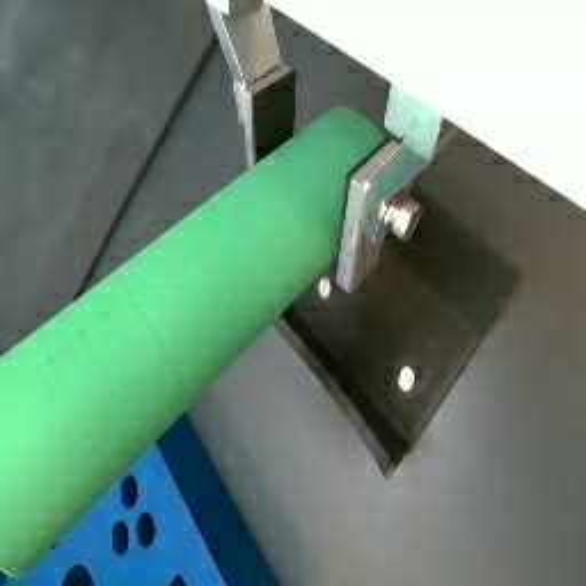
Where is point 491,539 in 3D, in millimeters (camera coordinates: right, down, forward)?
(123, 110, 213)

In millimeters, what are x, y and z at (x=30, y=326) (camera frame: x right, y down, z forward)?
(-287, 26, 399)

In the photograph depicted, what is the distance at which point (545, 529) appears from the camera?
20.3 cm

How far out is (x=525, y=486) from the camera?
0.209 m

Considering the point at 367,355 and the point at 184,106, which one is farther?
the point at 184,106

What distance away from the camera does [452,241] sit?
0.240 meters

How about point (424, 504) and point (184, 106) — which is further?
point (184, 106)

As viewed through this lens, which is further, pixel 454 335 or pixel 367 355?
pixel 367 355

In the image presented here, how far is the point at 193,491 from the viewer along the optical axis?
0.867 ft

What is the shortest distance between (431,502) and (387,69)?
0.216 m

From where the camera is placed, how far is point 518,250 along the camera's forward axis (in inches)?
8.97

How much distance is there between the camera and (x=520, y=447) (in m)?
0.213

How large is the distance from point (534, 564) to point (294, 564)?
15.1 centimetres

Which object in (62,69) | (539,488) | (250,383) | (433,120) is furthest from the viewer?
(62,69)

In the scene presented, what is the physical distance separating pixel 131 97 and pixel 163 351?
32.9cm

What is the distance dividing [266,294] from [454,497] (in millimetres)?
179

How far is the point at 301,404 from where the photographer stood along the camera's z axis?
0.277 meters

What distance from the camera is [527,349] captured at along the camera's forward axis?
0.717 ft

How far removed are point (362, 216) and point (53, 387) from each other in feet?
0.317

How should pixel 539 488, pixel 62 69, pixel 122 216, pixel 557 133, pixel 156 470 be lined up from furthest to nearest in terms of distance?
pixel 122 216
pixel 62 69
pixel 156 470
pixel 539 488
pixel 557 133

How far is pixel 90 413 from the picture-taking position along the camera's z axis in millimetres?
95

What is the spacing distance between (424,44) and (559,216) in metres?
0.209

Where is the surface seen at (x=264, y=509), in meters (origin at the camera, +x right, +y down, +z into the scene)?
(-0.017, 0.125, 0.277)
